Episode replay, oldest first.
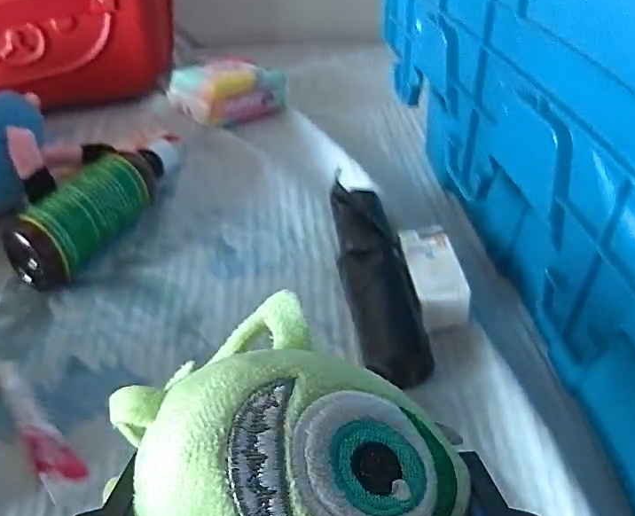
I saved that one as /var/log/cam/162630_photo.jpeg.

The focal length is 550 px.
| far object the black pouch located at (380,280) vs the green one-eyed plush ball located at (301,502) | The black pouch. |
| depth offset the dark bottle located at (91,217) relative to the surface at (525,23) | 11.5 centimeters. |
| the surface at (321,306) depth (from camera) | 32.5 centimeters. |
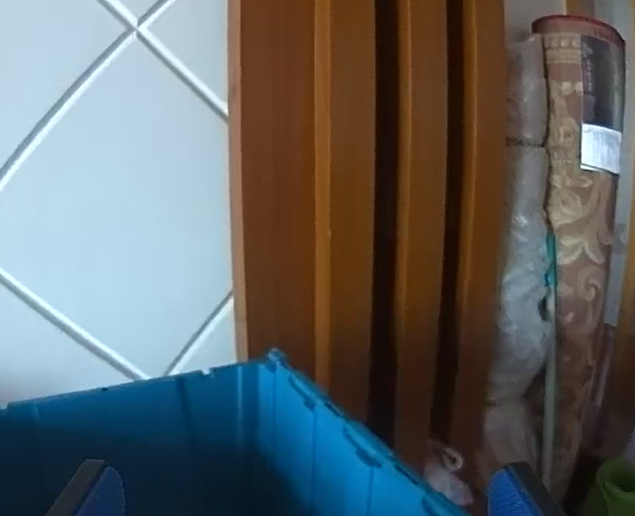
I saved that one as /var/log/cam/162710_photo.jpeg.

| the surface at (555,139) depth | 103.4 centimeters. |
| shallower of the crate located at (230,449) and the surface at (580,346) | The crate located at (230,449). |
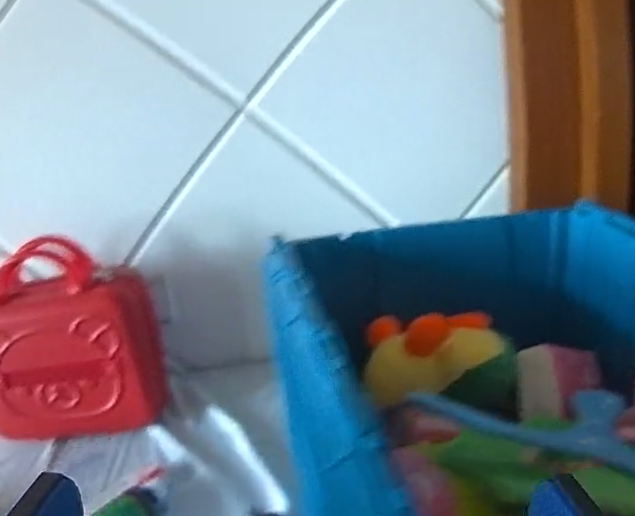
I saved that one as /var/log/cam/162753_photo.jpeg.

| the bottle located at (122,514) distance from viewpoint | 53.1 centimeters. |
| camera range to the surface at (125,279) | 71.9 centimeters. |
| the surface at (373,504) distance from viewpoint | 20.9 centimeters. |
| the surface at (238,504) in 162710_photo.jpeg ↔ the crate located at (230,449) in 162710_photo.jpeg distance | 7.9 centimeters. |
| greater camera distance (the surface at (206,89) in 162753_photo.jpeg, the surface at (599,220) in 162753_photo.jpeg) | The surface at (206,89) in 162753_photo.jpeg. |
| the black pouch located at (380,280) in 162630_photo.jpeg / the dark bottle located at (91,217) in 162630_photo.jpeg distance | 18.3 centimeters. |
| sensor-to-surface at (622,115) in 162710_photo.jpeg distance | 104.3 centimeters. |
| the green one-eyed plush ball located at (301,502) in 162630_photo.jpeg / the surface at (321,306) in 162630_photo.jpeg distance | 24.9 centimeters. |
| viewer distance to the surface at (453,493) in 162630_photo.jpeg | 9.1 centimeters. |
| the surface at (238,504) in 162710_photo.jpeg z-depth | 61.4 centimeters. |
